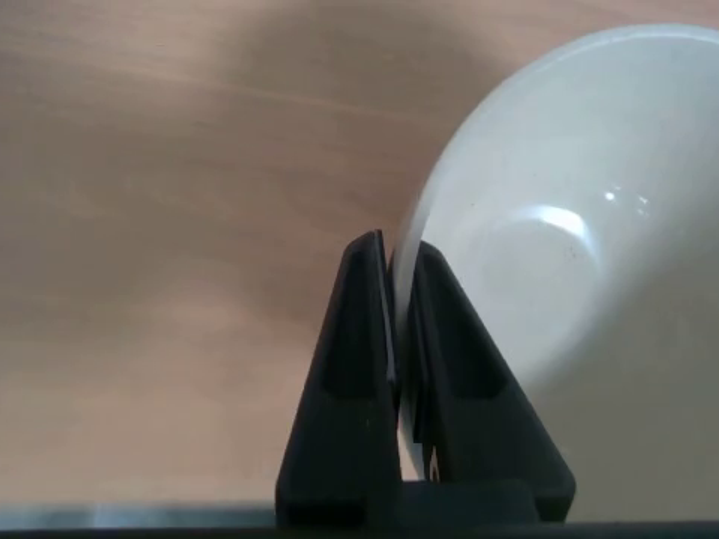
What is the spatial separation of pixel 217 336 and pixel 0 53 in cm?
12.1

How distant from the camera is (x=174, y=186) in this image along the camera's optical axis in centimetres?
17.5

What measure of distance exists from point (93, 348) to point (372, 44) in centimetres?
15.4

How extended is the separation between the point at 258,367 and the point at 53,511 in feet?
0.27

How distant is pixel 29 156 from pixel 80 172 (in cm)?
1.7

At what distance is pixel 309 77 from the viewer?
18.9 cm

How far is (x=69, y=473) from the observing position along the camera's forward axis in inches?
6.46

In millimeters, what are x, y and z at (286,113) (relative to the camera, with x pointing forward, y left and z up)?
(187, 28, 60)

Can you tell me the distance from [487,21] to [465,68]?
0.077 feet

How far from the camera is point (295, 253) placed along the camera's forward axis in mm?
185

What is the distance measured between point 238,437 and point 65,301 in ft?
0.25

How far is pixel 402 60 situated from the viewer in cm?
19.8

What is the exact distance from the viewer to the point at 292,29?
0.617 ft

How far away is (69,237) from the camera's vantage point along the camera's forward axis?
167mm

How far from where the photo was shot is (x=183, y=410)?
173 mm

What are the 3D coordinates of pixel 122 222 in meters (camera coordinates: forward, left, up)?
(0.171, 0.083, 0.017)

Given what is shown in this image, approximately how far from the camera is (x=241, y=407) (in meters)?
0.18

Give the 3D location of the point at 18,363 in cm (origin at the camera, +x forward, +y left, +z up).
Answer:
(16.2, 11.4, -3.1)
